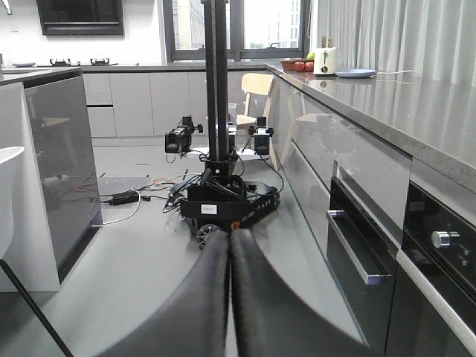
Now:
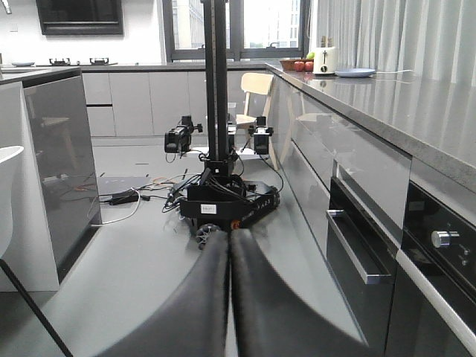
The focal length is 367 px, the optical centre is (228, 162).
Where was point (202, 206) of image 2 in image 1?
[203, 206]
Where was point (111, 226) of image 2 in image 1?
[112, 226]
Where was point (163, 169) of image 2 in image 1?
[164, 169]
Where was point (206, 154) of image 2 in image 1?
[206, 154]
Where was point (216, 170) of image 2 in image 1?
[217, 171]
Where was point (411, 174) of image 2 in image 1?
[411, 174]
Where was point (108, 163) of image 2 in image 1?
[108, 163]
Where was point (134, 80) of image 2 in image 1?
[135, 81]
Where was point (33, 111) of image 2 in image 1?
[33, 112]
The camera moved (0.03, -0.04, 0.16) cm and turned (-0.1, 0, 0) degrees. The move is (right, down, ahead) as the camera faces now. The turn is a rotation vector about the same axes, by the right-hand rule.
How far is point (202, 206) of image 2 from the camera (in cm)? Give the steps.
Match in image 1: (203, 206)
Lens distortion: small
Corrected for the turn = (203, 206) rotated by (0.1, 0, 0) degrees = (203, 205)
Parallax in x = 203 - 202 = 1 px, too small to triangulate
Depth ≈ 190.4 cm
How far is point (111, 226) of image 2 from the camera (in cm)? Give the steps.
Match in image 1: (112, 226)
Lens distortion: small
Corrected for the turn = (112, 226) rotated by (0.1, 0, 0) degrees = (112, 225)
Parallax in x = 112 - 111 = 1 px, too small to triangulate
Depth ≈ 220.5 cm
